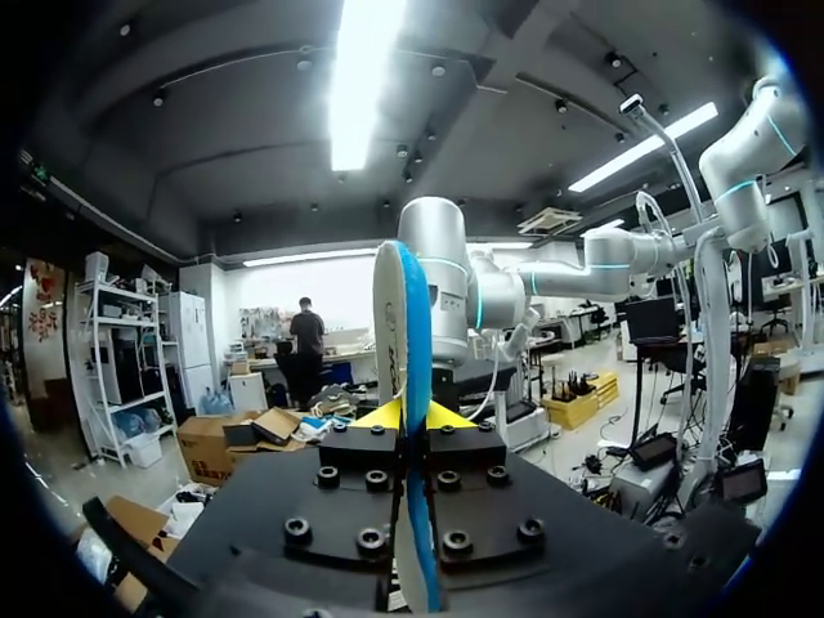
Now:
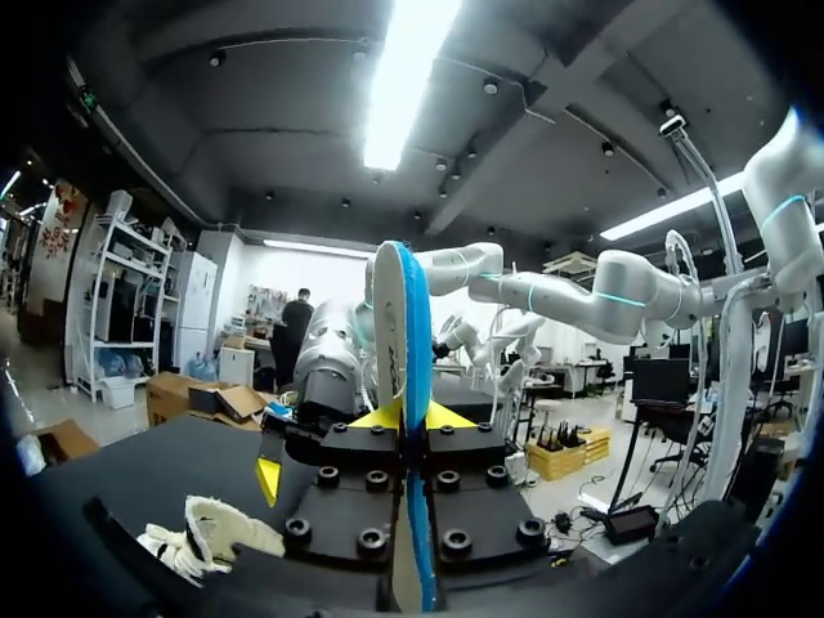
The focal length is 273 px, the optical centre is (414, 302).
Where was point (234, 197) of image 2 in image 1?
[204, 228]
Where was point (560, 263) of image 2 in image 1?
[534, 221]
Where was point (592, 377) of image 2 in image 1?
[588, 325]
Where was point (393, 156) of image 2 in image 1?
[359, 156]
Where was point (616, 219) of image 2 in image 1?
[580, 170]
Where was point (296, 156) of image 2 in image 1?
[258, 173]
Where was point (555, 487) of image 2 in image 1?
[578, 434]
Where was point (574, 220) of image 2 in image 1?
[540, 178]
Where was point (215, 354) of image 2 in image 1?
[224, 385]
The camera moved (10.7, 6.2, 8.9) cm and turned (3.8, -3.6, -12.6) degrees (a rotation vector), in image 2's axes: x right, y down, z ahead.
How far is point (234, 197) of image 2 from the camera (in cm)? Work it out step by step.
Same point in image 1: (204, 228)
Lens distortion: too large to triangulate
Estimated depth ≈ 399.6 cm
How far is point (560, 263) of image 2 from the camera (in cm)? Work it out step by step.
Same point in image 1: (534, 221)
Lens distortion: too large to triangulate
Estimated depth ≈ 461.9 cm
